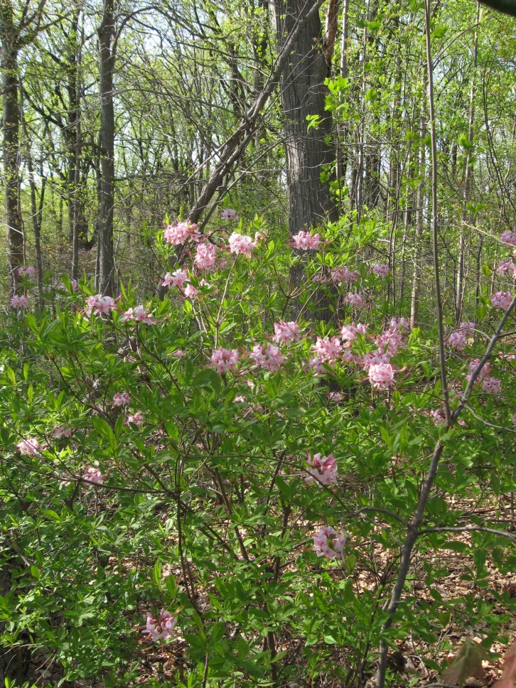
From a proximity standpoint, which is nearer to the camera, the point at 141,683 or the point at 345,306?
the point at 141,683

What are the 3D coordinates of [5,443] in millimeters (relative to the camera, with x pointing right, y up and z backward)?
(-960, -377, -2086)

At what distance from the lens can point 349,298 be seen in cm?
326

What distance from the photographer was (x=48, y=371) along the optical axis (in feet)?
14.3

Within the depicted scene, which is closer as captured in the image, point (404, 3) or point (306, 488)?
point (306, 488)

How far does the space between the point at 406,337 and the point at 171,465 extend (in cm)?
150

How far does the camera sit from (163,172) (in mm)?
6644

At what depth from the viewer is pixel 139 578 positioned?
7.68 ft

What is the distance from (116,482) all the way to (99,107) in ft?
23.4

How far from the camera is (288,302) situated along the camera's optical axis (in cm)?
327

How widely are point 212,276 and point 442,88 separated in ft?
19.1

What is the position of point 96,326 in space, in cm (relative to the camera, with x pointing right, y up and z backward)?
(-61, 7, -207)

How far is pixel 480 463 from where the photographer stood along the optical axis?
2.19 meters

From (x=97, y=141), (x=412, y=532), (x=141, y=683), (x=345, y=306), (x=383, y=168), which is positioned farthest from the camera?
(x=97, y=141)

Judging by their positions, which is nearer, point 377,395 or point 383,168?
point 377,395

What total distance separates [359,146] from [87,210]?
540 cm

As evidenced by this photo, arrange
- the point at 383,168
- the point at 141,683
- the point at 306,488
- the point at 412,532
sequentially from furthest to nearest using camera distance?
the point at 383,168, the point at 141,683, the point at 306,488, the point at 412,532

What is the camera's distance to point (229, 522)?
252 cm

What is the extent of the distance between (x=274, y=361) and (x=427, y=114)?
13.4ft

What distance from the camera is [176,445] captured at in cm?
190

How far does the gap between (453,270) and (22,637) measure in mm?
5798

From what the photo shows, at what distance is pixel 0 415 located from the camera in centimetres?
216

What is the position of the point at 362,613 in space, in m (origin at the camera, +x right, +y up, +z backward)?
(0.30, -0.77, -1.58)
